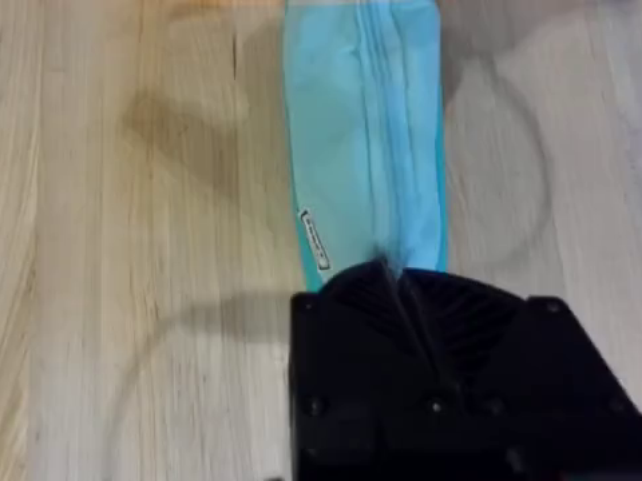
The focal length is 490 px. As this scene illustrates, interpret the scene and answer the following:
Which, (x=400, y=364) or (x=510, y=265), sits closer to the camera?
(x=400, y=364)

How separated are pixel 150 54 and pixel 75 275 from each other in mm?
160

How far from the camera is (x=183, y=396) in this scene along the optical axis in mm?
281

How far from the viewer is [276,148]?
1.016 ft

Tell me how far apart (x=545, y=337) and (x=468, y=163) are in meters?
0.191

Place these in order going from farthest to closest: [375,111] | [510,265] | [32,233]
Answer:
[32,233] → [510,265] → [375,111]

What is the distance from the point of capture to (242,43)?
32.7 cm

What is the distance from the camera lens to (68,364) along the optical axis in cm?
28.9

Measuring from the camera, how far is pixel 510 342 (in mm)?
124

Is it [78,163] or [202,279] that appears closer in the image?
[202,279]

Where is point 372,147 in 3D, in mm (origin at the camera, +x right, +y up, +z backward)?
(21, 38, -203)

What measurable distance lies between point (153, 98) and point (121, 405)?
0.656ft

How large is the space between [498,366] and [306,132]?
13.3 centimetres

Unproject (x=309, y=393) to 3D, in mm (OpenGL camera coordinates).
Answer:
(-3, -35, -110)

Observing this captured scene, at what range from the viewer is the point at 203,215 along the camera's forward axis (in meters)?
0.303

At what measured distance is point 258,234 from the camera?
299mm

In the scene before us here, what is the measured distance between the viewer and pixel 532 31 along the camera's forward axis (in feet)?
1.037

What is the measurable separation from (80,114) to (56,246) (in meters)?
0.093

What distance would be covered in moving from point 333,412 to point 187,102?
0.882ft

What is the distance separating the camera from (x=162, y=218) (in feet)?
0.999

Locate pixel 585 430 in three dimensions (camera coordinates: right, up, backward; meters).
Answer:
(0.049, -0.036, -0.095)

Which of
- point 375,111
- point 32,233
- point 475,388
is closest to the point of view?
point 475,388
